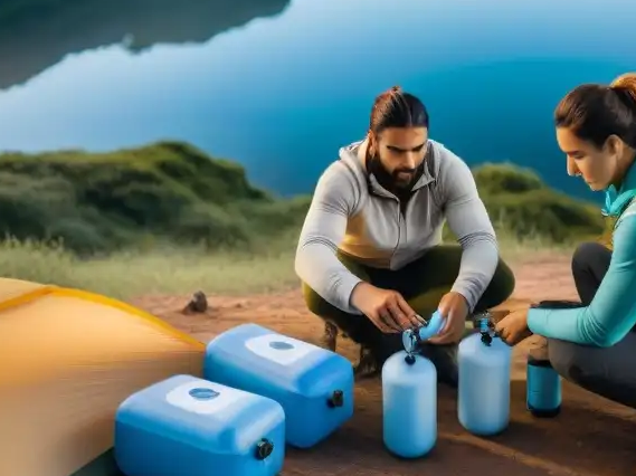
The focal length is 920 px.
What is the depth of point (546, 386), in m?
3.832
